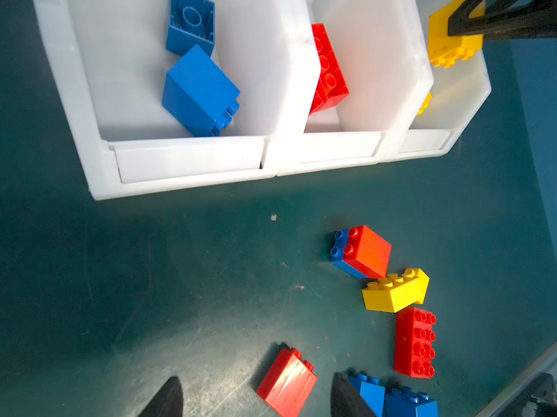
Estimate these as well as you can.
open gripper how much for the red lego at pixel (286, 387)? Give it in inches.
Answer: Approximately 1.4 inches.
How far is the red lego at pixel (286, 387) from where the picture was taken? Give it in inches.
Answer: Approximately 7.4 inches.
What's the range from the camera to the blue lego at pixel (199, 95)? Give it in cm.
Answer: Approximately 16.0 centimeters.
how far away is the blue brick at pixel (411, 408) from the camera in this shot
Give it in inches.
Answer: Approximately 8.9 inches.
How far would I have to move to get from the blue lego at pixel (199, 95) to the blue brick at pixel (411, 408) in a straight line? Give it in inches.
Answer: Approximately 11.8 inches.
